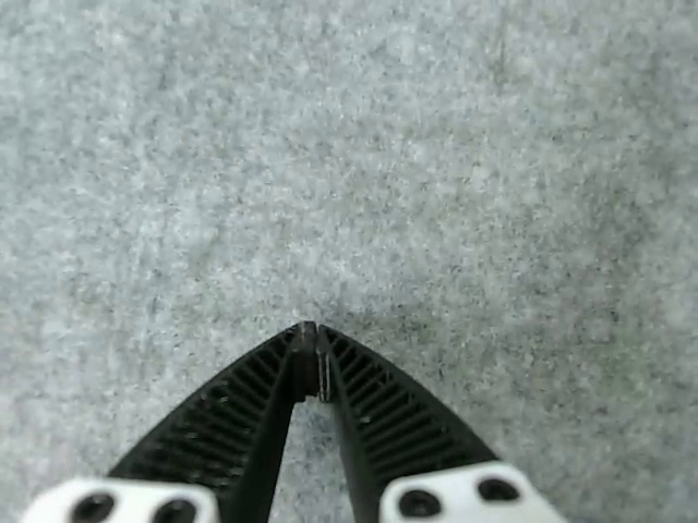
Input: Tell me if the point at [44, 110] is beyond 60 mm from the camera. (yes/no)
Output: Yes.
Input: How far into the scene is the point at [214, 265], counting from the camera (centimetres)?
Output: 13.5 cm.
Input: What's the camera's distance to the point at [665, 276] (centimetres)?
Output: 12.2 cm.
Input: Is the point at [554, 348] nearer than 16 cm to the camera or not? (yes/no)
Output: Yes.
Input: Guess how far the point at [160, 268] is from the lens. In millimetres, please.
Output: 137 mm.
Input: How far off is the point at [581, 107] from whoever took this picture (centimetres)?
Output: 12.6 cm.
